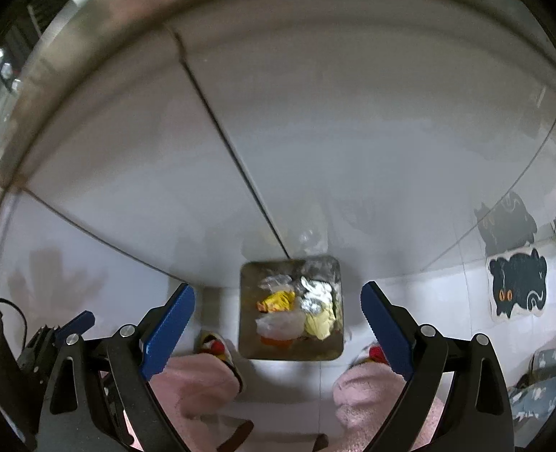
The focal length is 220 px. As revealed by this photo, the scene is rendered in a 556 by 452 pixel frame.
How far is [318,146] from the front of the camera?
167 mm

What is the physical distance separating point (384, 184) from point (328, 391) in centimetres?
69.2

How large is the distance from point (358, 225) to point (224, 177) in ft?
0.62

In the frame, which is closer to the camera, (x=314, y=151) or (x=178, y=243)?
(x=314, y=151)

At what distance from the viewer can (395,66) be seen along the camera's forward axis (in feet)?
0.31

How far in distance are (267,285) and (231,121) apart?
1.224ft

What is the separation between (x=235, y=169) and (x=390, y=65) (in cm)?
15.3

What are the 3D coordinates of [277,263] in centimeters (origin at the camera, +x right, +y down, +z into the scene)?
(0.0, 7.4, 44.0)

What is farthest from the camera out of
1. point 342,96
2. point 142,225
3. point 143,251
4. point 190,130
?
point 143,251

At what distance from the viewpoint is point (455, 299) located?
570 millimetres

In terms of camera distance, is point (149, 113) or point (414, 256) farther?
point (414, 256)

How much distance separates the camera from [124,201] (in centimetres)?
23.5

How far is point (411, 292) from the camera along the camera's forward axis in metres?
0.63

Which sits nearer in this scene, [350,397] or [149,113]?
[149,113]

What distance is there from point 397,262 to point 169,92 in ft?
1.78

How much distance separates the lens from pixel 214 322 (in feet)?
2.40

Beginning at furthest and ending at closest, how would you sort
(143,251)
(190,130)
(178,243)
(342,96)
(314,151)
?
(143,251) > (178,243) > (314,151) > (190,130) > (342,96)

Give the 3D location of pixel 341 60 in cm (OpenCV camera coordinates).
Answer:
(3.7, -9.6, 9.8)

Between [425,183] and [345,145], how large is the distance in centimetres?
11.4

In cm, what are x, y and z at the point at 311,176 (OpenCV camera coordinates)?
(3.2, -4.6, 20.3)

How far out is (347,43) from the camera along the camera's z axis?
0.284 feet

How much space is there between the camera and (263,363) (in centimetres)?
65.6

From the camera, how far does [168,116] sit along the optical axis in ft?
0.44
